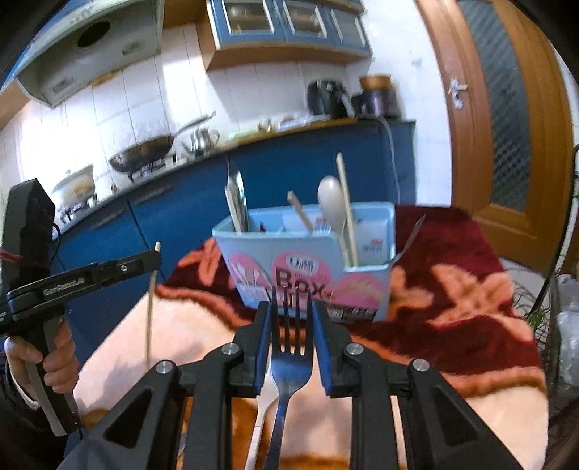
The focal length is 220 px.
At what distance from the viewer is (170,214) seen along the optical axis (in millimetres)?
687

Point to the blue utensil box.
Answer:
[311, 260]

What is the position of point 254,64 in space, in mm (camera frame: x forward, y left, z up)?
(1011, 220, 1164)

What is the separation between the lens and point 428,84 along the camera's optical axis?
2.883 feet

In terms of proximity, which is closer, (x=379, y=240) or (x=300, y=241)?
(x=300, y=241)

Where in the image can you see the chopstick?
(149, 318)

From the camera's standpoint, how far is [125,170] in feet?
2.249

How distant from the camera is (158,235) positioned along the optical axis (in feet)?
2.249

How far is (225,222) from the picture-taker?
0.883 ft

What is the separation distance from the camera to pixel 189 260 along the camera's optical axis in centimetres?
42.3

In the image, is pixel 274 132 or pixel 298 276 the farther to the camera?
pixel 274 132

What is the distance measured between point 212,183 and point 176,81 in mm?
810

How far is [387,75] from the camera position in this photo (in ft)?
3.212

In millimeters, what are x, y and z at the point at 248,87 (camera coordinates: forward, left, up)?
(1060, 253, 993)

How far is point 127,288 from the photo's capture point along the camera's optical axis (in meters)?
0.659

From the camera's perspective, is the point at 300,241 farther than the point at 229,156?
No

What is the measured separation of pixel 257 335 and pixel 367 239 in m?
0.179

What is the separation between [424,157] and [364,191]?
61.3cm

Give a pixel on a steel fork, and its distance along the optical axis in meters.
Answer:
(290,365), 0.114 meters

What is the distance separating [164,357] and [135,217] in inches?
23.54
